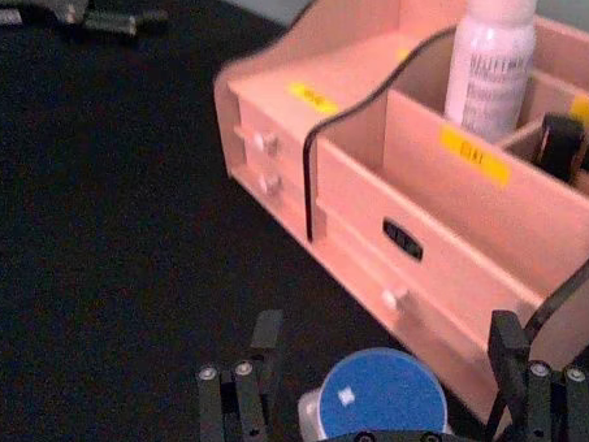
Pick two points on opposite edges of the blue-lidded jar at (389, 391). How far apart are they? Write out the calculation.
Actual size ≈ 6.3 cm
Edge pixels: (300, 398), (440, 388)
Apparent size = √((440 − 300)² + (398 − 388)²) = 140 px
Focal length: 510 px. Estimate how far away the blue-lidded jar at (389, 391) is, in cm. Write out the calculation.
Depth = focal length × actual size / apparent size = 510 × 6.3 / 140 = 22.9 cm
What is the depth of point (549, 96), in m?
0.305
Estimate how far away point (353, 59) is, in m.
0.415
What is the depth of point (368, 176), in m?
0.279
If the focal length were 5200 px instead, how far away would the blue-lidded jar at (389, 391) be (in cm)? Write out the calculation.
Depth = focal length × actual size / apparent size = 5200 × 6.3 / 140 = 234.0 cm
